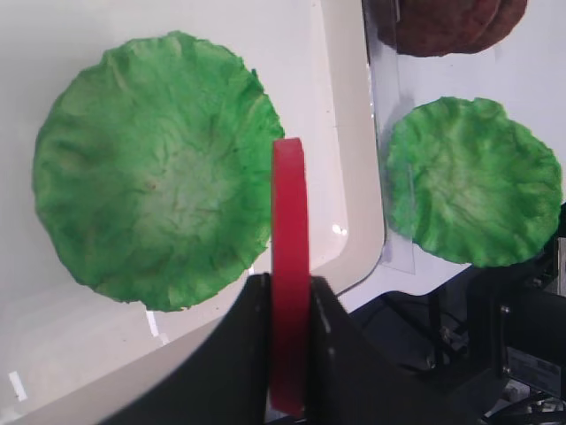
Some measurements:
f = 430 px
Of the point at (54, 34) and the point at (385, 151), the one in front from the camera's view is the point at (54, 34).
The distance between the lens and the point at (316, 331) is 3.5 inches.
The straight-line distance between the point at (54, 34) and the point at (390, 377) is 7.1 inches.
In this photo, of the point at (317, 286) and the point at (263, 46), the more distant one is the point at (263, 46).
